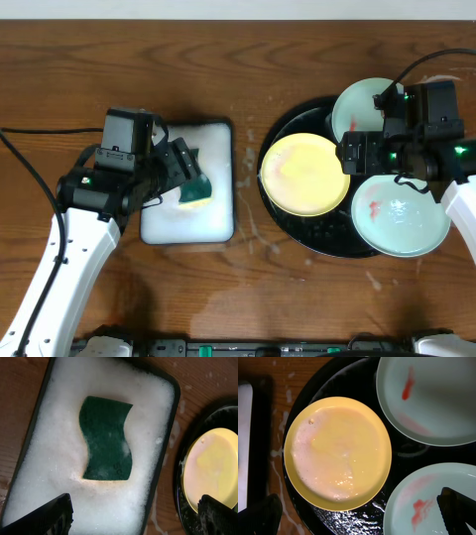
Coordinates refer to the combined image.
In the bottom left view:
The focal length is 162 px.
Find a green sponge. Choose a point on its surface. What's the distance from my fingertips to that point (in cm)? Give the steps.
Where the fingertips would meet: at (134, 503), depth: about 9.5 cm
Green sponge: at (105, 438), depth: about 22.3 cm
Ahead = object depth - fingertip depth = 22.3 - 9.5 = 12.8 cm
Right of the fingertips: about -4.0 cm
Down from the fingertips: about -4.5 cm
Distance = sqrt(ahead^2 + right^2 + down^2) = sqrt(12.8^2 + (-4.0)^2 + (-4.5)^2) = 14.1 cm
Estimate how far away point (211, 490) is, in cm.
34.3
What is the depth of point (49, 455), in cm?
20.6
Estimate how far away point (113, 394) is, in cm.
23.5
